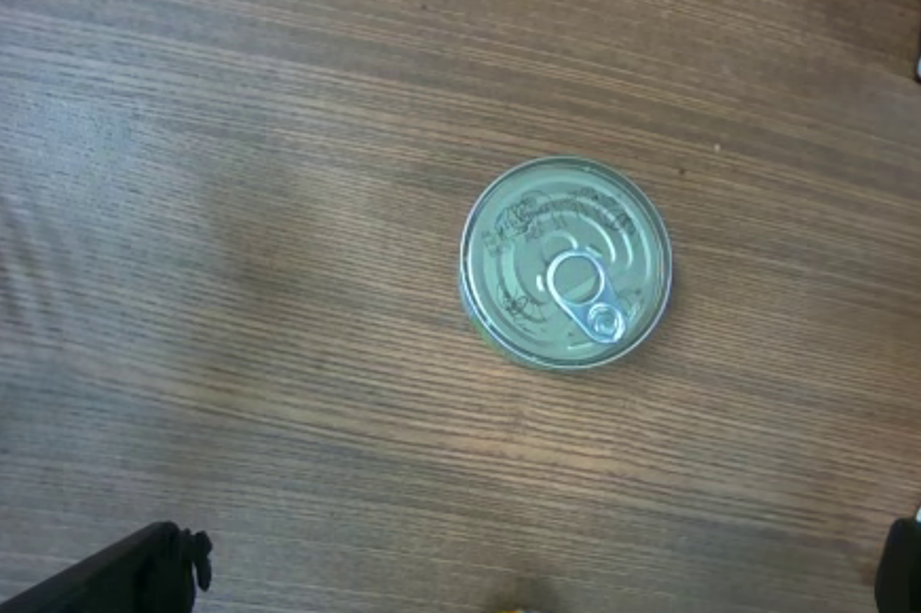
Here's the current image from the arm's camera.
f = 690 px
> Tell me whether the round tin can seen at (567, 252) sits left of the fingers. (Y/N)
N
> From where this photo was taken, how far away is the round tin can seen at (567, 252)? [centimetres] No need to be exact. Say it as you would aloud.
twenty-four centimetres
